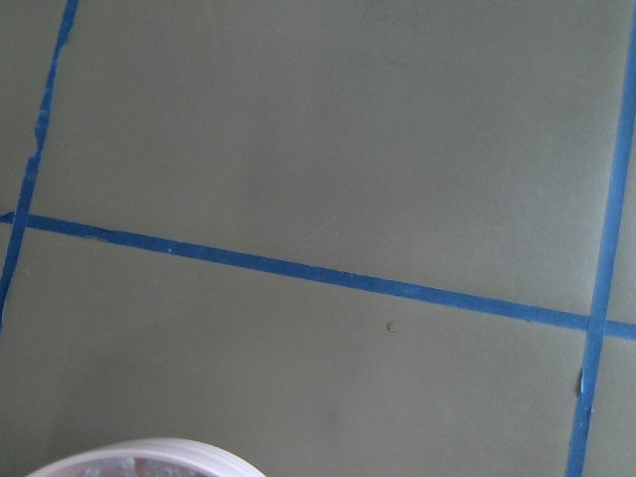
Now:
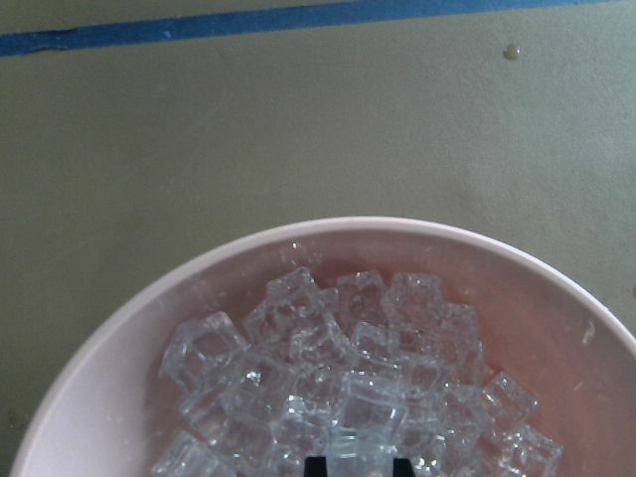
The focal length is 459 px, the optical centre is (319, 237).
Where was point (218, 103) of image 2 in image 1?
[186, 303]
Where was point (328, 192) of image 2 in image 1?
[239, 383]
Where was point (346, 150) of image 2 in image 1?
[259, 359]
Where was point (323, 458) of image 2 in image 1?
out of view
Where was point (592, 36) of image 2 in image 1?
[454, 331]
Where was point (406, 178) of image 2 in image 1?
[295, 391]
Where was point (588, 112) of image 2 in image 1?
[438, 385]
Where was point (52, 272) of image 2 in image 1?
[48, 379]
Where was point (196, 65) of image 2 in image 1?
[181, 274]
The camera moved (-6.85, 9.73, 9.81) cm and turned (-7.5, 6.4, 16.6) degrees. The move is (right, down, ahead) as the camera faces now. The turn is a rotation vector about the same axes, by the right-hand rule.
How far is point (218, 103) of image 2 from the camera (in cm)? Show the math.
Match in image 1: (186, 303)
Lens distortion: small
Without the rotation = (186, 303) rotated by (7.5, -6.4, -16.6) degrees = (148, 288)
Parallax in y = 288 - 103 = 185 px
Pixels from centre = 288 - 237 = 51 px
Depth = (focal length · move down - pixels from centre · move ahead) / parallax = (459 · 9.73 - 51 · 9.81) / 185 = (4466.07 - 500.31) / 185 = 3965.76 / 185 = 21.4 cm
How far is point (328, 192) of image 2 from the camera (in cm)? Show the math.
Match in image 1: (239, 383)
Lens distortion: small
Without the rotation = (239, 383) rotated by (7.5, -6.4, -16.6) degrees = (226, 346)
Parallax in y = 346 - 192 = 154 px
Pixels from centre = 346 - 237 = 109 px
Depth = (focal length · move down - pixels from centre · move ahead) / parallax = (459 · 9.73 - 109 · 9.81) / 154 = (4466.07 - 1069.29) / 154 = 3396.78 / 154 = 22.1 cm
